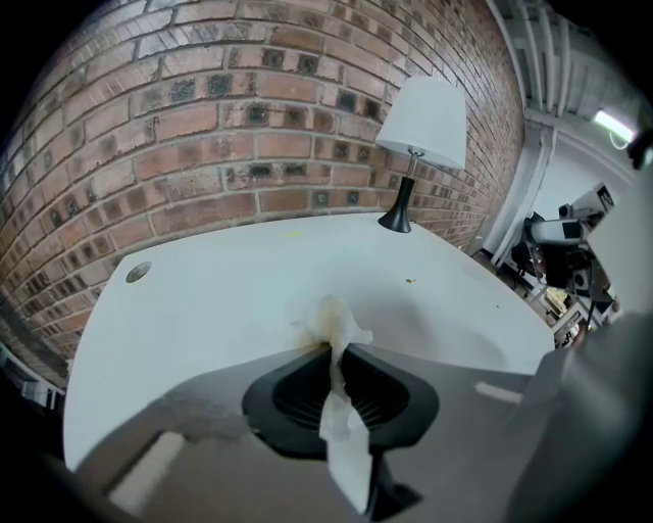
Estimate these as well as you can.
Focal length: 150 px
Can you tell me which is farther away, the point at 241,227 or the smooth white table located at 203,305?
That would be the point at 241,227.
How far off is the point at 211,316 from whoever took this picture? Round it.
6 inches, roughly.
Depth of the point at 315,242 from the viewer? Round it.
11 inches, roughly.
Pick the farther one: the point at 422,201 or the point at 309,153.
The point at 422,201, I'd say.
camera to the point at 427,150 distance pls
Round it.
It's 9 inches away.
